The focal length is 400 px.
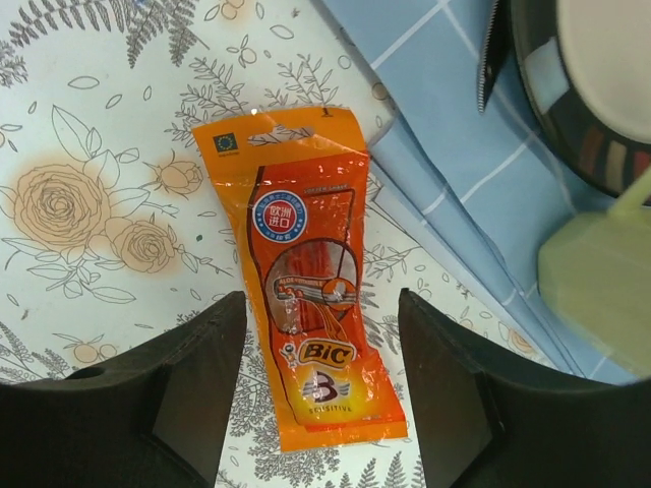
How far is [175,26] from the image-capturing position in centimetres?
17.4

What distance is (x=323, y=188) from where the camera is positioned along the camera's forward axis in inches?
7.10

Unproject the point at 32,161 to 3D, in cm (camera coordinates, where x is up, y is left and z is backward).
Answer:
(3.9, 13.2, -17.8)

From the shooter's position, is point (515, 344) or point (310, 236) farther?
point (515, 344)

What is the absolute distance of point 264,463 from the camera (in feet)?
0.81

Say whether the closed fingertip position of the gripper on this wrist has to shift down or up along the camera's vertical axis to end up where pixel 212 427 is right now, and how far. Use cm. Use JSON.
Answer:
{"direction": "down", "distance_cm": 2.8}

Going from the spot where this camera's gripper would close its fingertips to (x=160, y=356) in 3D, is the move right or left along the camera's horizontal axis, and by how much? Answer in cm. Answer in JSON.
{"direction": "left", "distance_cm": 3.4}

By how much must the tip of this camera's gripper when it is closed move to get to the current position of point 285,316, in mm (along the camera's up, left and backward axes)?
(-16, 19, -55)

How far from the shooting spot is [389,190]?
21.2cm

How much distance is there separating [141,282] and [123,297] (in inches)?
0.49

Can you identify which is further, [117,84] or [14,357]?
[14,357]

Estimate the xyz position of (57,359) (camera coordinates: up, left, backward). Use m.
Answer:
(-0.058, 0.140, -0.206)

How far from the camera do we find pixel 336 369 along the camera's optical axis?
0.21 meters

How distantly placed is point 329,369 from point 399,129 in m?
0.13

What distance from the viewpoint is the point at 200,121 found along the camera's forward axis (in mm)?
187

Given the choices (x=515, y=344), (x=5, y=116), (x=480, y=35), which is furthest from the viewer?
(x=515, y=344)

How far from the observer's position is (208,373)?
101 millimetres

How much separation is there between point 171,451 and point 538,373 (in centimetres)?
7.2

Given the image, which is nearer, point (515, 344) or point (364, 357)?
point (364, 357)

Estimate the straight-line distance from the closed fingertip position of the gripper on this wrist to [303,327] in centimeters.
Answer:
5.9

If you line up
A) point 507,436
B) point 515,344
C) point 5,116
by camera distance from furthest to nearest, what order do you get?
point 515,344
point 5,116
point 507,436

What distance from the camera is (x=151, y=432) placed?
0.07 meters

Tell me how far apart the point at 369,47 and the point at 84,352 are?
0.685 ft

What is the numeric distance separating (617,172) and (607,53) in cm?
6.0

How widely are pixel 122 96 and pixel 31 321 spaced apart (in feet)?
0.40

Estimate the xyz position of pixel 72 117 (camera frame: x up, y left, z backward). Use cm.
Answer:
(5.8, 11.3, -17.6)

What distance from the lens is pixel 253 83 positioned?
186 millimetres
